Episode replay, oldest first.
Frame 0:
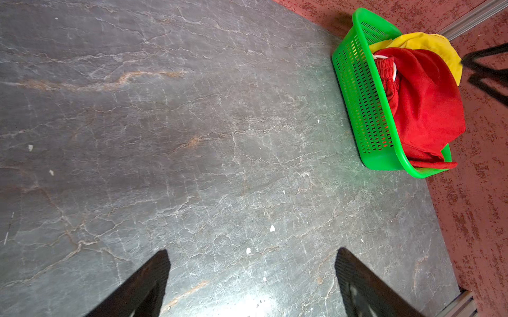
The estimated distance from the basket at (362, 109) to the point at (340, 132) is 6.5 cm.
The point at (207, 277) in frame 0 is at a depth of 21.8 cm.
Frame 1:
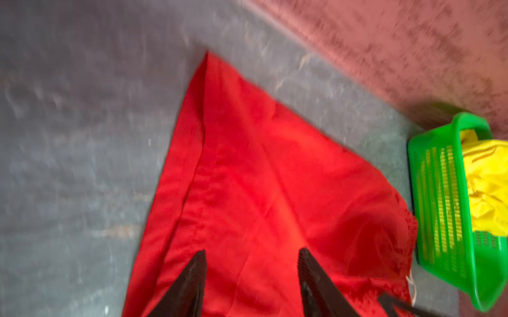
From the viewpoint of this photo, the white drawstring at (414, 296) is 39.8 cm away.
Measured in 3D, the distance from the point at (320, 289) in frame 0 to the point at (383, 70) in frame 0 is 41.1 cm.
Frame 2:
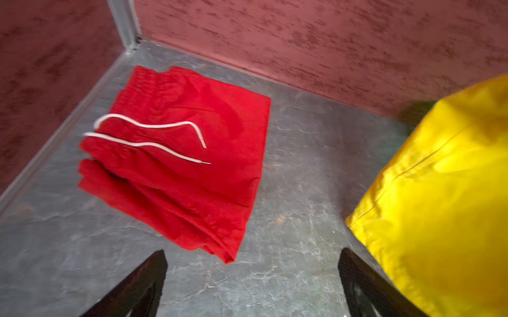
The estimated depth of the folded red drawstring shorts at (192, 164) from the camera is 31.7 cm.
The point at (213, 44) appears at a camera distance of 47.9 cm.
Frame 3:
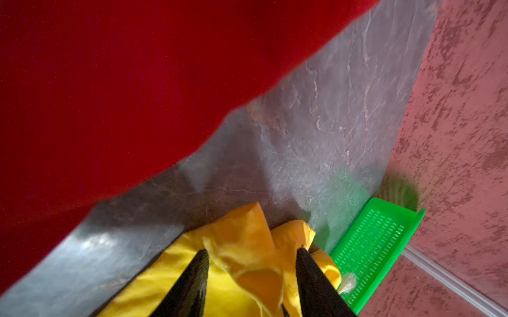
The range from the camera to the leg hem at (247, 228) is 9.7 cm.
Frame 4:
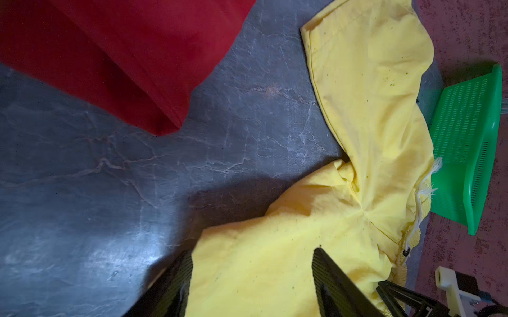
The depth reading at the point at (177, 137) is 13.9 cm.
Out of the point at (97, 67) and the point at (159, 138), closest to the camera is the point at (97, 67).
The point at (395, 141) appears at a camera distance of 31.5 cm.
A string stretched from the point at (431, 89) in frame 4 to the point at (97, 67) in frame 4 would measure 69.2 cm.
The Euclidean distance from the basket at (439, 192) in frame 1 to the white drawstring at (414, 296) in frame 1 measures 22.3 cm.
